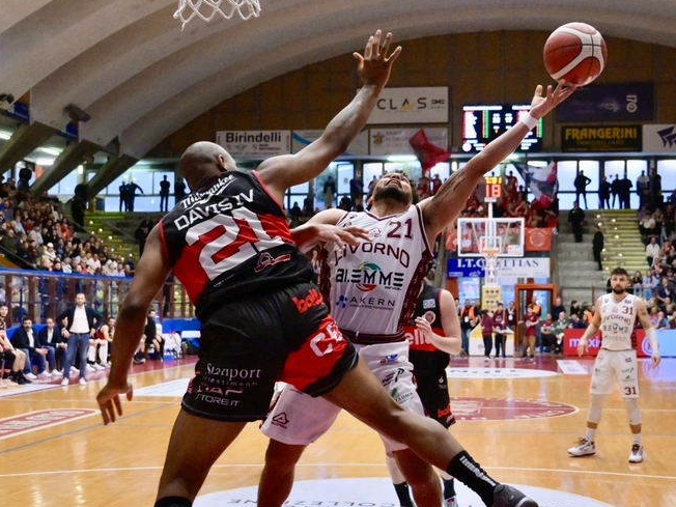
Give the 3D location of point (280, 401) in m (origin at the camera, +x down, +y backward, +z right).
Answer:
(0.70, -4.64, -0.27)

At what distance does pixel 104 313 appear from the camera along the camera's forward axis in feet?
77.7

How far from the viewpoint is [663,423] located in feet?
40.0

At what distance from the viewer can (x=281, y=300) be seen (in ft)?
12.7

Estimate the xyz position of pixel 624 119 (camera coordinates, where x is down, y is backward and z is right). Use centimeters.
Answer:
(-521, -3702, 1115)

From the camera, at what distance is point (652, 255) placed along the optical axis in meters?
32.6

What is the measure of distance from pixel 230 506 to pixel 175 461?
3566 millimetres

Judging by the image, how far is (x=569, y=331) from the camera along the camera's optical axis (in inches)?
1040

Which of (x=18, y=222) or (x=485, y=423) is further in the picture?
(x=18, y=222)

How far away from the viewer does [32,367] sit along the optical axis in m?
19.1

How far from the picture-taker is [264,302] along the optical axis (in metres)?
3.84

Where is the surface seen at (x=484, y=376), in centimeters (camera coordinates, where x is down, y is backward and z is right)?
(247, -1928, 294)

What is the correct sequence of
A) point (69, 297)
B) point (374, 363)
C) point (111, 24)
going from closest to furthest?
1. point (374, 363)
2. point (69, 297)
3. point (111, 24)

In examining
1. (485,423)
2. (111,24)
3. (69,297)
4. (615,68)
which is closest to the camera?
(485,423)

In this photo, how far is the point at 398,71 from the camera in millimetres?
38135

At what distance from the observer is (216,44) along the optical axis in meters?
33.3

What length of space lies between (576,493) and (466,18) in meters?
30.2

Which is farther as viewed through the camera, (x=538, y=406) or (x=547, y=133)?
(x=547, y=133)

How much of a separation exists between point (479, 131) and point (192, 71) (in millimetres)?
10284

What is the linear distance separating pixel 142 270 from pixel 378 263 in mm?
1528

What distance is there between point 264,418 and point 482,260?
26778 mm

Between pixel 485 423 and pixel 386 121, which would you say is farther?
pixel 386 121

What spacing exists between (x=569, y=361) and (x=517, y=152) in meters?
14.7
